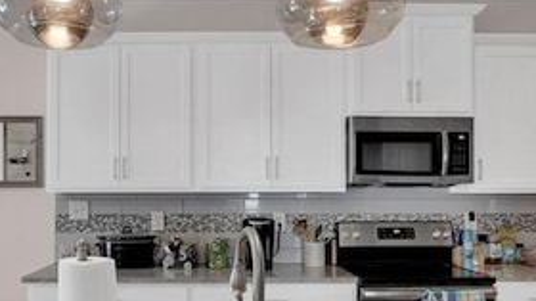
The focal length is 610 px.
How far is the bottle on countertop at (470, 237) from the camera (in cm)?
363.4
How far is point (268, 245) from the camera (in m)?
3.545
